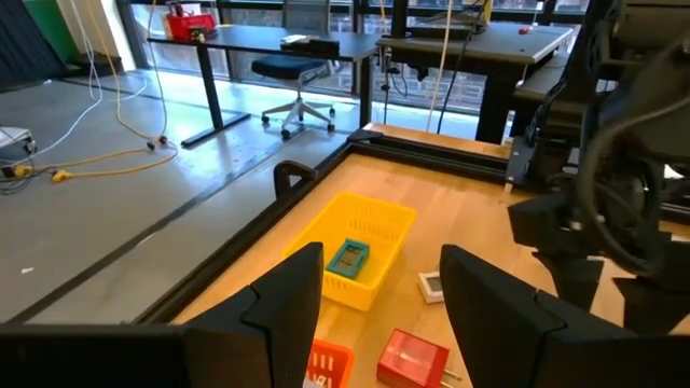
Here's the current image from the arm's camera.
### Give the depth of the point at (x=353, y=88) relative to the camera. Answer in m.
approx. 3.45 meters

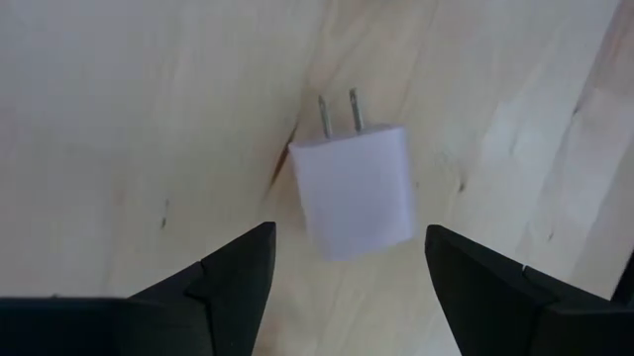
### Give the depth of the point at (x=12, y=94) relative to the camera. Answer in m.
approx. 0.10 meters

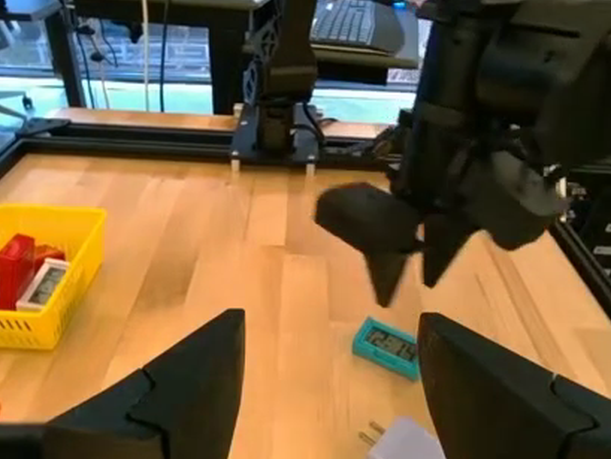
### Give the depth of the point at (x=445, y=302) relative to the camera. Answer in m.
approx. 0.49 meters

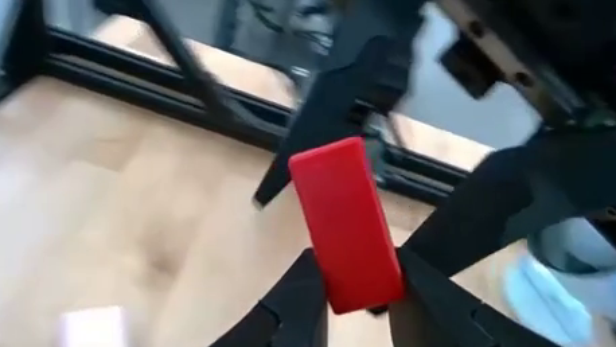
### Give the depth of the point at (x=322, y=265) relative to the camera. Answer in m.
approx. 0.09 meters

